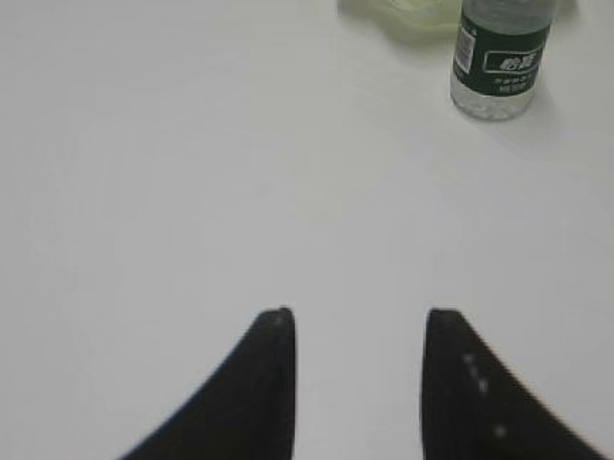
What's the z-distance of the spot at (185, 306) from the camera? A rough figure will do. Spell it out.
forty centimetres
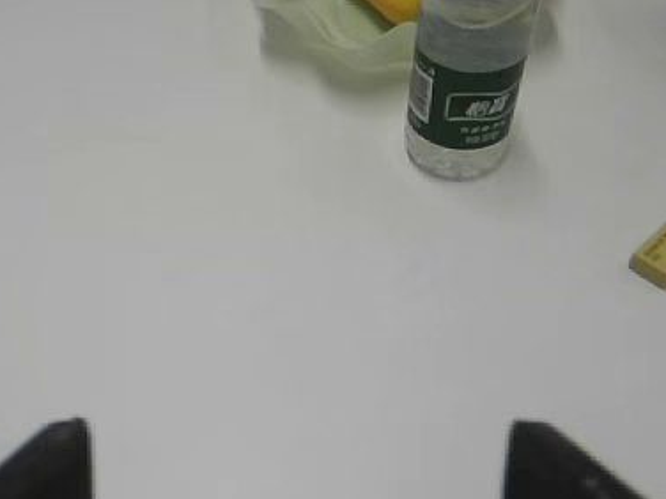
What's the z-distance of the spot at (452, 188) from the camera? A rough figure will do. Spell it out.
fifty centimetres
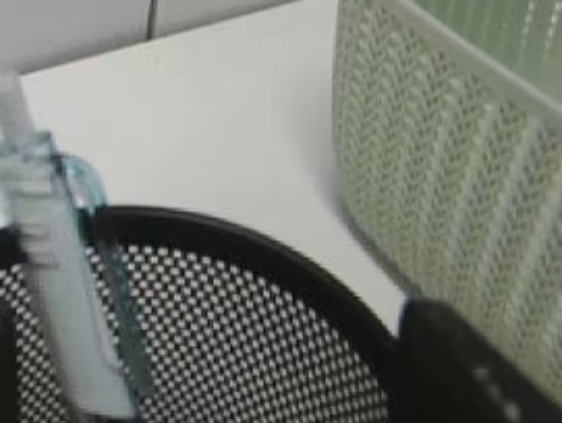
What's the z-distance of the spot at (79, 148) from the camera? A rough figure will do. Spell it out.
thirty-three centimetres
